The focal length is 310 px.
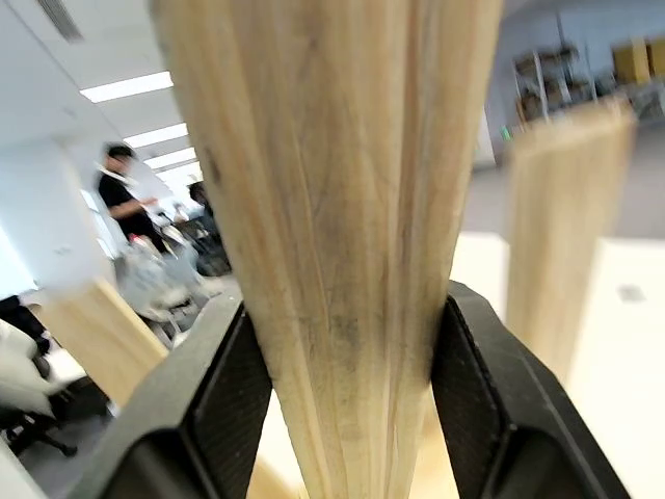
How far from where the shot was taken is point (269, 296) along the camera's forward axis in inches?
2.54

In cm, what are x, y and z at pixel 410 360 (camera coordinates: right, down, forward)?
(1.6, 2.3, 7.7)

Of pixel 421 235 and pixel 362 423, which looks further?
pixel 362 423

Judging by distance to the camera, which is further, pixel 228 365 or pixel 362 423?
pixel 362 423

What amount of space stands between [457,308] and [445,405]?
2.5 centimetres

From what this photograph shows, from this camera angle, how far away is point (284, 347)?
73mm

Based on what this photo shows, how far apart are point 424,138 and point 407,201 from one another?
1.0 centimetres

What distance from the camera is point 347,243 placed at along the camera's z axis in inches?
2.31

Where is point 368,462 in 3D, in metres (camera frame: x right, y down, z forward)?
(0.007, 0.062, 0.100)

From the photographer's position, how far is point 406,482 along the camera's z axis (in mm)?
116

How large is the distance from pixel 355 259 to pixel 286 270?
14mm

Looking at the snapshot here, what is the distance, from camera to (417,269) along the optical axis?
62 mm

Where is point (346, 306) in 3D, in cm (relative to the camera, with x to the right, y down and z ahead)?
(0.0, 0.9, 6.5)

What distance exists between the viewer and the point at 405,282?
0.207ft

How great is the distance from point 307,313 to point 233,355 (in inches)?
0.68

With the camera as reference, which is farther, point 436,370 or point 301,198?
point 436,370

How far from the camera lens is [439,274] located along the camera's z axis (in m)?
0.064

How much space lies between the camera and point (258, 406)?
3.05 inches

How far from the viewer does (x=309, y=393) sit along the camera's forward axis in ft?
0.270

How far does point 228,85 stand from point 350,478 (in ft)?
0.373

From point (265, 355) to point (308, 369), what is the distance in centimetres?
1.1
